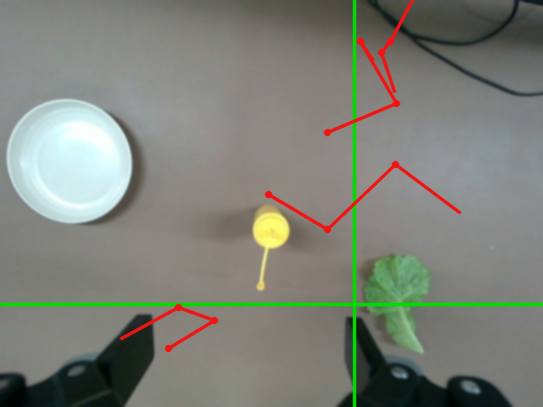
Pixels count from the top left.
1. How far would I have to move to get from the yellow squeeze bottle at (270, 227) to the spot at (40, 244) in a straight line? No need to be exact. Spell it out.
Forty-three centimetres.
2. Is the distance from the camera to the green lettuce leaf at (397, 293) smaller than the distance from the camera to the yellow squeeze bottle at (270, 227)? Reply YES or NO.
NO.
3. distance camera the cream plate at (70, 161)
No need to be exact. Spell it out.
Fifty-five centimetres.
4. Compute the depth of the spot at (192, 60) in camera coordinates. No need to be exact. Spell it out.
Fifty-four centimetres.
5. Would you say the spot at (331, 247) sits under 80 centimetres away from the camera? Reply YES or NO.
YES.
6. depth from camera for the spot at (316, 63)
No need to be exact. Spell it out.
Fifty-five centimetres.
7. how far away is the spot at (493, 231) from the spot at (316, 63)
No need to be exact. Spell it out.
Forty-three centimetres.
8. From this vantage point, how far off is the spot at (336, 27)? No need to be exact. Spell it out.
Fifty-five centimetres.
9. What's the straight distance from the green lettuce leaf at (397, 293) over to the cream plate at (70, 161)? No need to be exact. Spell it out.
Sixty centimetres.
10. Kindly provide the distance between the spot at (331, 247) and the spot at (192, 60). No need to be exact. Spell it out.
Forty centimetres.
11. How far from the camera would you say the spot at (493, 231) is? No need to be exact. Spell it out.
Fifty-nine centimetres.
